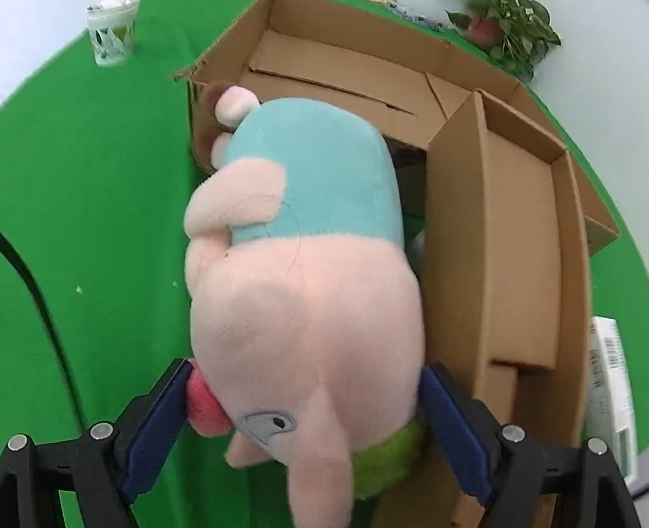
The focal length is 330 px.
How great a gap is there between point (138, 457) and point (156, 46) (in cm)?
41.4

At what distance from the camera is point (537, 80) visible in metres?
0.792

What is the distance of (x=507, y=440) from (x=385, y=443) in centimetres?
4.7

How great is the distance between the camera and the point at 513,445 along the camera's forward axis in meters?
0.064

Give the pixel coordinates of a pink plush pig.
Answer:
(305, 310)

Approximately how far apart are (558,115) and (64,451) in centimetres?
114.8

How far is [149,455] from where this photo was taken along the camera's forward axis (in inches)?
2.60

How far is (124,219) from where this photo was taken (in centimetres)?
18.3

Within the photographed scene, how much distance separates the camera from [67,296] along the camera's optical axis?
151 millimetres

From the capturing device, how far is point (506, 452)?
0.063 m

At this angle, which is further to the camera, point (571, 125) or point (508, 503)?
point (571, 125)

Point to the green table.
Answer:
(66,204)

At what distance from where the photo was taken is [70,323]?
5.72 inches

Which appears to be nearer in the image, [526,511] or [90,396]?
[526,511]

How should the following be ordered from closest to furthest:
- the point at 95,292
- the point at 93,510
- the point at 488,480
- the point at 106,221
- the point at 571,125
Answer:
1. the point at 93,510
2. the point at 488,480
3. the point at 95,292
4. the point at 106,221
5. the point at 571,125

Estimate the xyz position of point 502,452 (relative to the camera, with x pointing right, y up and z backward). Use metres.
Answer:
(0.047, -0.048, -0.065)

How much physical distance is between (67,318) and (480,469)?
0.208 metres

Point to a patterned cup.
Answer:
(110, 33)

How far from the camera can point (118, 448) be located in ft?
0.192

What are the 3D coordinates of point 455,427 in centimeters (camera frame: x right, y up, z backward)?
(3.9, -4.7, -8.1)

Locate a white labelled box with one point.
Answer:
(613, 385)

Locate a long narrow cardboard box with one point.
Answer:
[512, 247]
